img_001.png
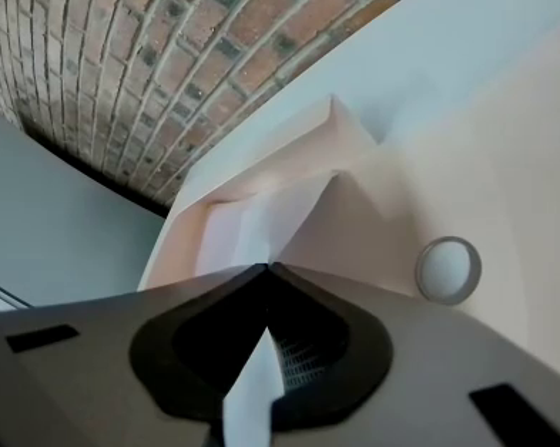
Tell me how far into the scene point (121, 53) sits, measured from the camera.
0.263 meters
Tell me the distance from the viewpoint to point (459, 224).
0.086 meters
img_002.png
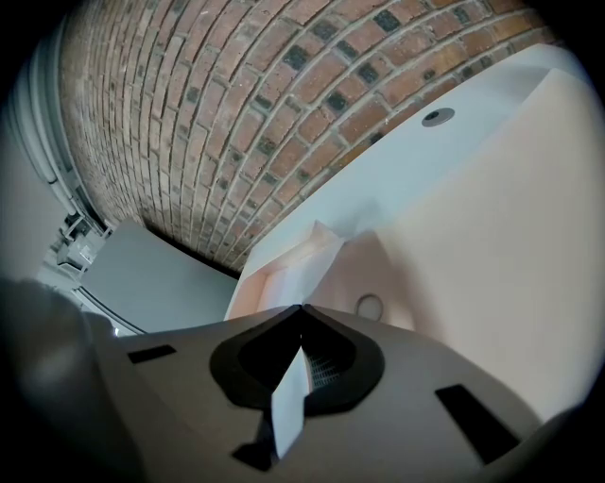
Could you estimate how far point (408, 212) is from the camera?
0.127 meters
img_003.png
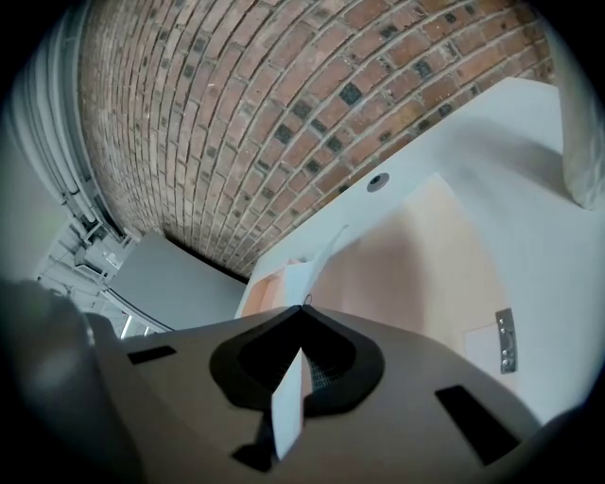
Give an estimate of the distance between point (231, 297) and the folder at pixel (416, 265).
1.082 meters
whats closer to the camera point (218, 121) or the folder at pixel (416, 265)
the folder at pixel (416, 265)
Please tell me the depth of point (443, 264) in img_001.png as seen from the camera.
0.088 meters
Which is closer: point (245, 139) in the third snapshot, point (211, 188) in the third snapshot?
point (245, 139) in the third snapshot
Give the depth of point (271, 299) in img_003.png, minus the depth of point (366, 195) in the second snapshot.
0.191 meters
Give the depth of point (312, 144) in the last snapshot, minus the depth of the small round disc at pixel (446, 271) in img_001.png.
0.249 meters
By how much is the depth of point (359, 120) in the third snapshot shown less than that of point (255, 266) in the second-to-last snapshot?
0.215 meters
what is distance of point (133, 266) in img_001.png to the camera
0.707 meters
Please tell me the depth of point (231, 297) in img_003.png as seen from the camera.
0.918 meters
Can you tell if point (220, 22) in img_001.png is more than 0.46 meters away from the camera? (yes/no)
no
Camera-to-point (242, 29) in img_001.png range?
0.227 meters
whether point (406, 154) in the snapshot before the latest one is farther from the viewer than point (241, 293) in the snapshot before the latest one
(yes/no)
no
